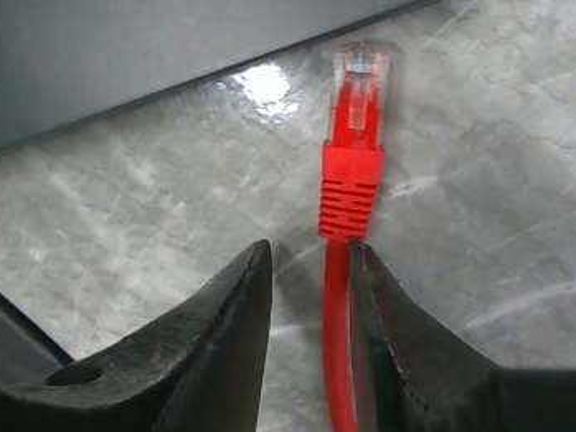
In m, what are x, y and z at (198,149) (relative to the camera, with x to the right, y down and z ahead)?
(-0.021, -0.016, 0.155)

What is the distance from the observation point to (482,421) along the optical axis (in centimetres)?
3.5

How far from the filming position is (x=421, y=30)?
0.137 metres

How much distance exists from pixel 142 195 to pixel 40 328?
5.0cm

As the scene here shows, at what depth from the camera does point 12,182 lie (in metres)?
0.167

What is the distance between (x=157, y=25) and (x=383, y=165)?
5.8cm

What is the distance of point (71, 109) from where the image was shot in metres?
0.132

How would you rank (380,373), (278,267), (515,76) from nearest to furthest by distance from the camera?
(380,373) → (515,76) → (278,267)

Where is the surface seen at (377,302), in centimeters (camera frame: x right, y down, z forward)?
(1.5, 1.4, 10.7)

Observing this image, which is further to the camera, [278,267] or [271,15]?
[278,267]

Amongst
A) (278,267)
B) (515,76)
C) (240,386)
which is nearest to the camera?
(240,386)

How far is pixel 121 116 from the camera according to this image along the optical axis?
0.156 meters

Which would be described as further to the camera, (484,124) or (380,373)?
(484,124)

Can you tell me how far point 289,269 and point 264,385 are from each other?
0.033 m

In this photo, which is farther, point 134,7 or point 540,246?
point 540,246

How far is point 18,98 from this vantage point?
134mm

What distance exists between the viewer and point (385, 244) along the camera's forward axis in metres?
0.152

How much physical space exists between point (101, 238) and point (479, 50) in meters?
0.102

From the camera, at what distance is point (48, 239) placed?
0.170m

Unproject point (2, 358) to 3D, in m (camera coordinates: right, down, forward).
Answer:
(-0.076, 0.038, 0.180)

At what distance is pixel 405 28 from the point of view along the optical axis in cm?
13.7

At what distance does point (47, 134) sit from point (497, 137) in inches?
3.78

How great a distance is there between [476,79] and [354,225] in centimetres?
4.2
